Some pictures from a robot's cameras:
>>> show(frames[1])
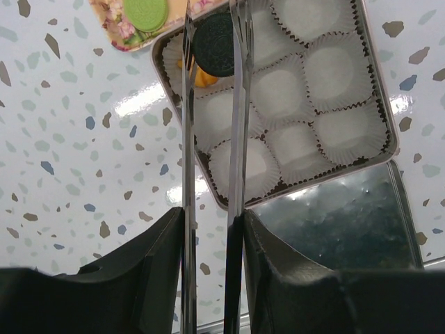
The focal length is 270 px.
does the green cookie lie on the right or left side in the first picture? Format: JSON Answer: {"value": "left"}
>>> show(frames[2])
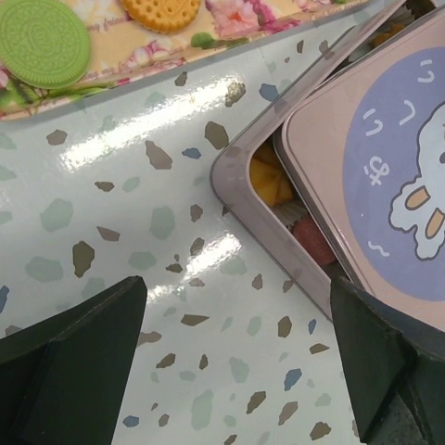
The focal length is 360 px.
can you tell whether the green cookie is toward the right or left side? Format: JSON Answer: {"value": "left"}
